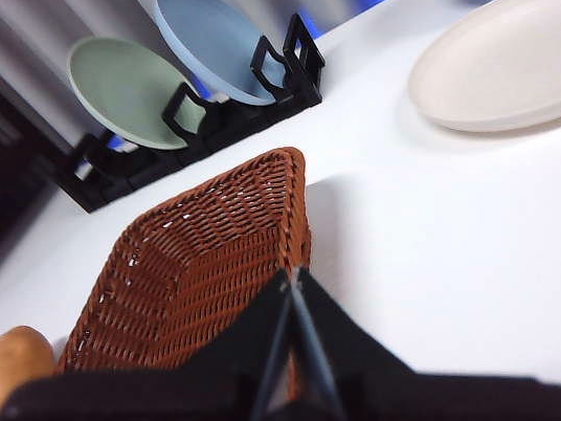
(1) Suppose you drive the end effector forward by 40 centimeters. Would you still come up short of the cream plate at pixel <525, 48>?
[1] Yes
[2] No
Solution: [2]
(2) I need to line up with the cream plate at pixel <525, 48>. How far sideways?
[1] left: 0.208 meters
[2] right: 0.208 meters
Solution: [2]
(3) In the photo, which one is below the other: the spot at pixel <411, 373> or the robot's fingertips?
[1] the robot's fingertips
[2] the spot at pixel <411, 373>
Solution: [2]
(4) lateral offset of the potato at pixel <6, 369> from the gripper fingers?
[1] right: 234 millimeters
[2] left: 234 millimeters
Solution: [2]
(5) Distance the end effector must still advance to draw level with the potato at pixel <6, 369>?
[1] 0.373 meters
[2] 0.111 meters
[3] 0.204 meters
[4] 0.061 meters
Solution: [3]
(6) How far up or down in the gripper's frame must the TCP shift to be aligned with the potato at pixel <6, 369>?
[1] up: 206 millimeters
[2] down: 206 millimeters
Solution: [2]
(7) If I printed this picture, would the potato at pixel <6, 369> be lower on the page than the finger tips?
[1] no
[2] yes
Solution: [2]
